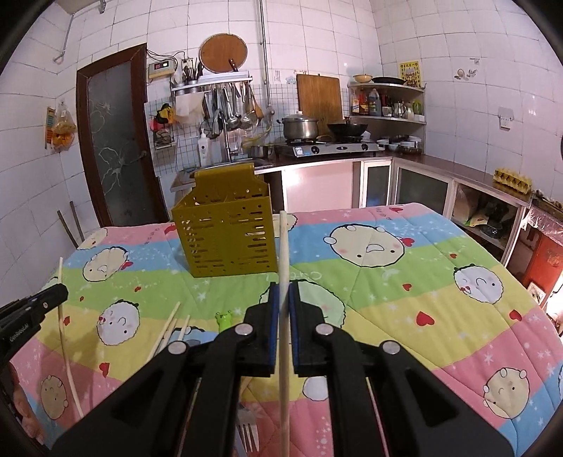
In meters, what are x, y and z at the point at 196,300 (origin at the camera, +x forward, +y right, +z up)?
(0.299, -0.131, -0.106)

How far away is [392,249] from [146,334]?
0.43m

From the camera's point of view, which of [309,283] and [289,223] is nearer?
[309,283]

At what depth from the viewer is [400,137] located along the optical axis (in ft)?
5.78

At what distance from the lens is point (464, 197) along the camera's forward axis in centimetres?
100.9

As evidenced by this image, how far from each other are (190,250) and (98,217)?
1.72 m

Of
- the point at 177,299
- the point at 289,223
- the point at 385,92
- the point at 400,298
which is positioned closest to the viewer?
the point at 400,298

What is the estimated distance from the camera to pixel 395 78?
1.40 metres

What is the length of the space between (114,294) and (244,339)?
0.39m

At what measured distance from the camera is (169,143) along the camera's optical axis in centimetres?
121.7

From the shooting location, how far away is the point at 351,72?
1614mm

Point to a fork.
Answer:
(248,437)

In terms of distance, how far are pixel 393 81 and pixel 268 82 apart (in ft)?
3.69

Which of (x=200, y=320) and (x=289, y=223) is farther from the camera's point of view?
(x=289, y=223)

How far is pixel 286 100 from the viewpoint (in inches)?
60.53

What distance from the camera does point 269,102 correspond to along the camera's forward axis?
4.849 feet

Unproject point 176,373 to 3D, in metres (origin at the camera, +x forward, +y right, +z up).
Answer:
(0.048, -0.031, -0.042)

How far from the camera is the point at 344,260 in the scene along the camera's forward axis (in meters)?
0.36
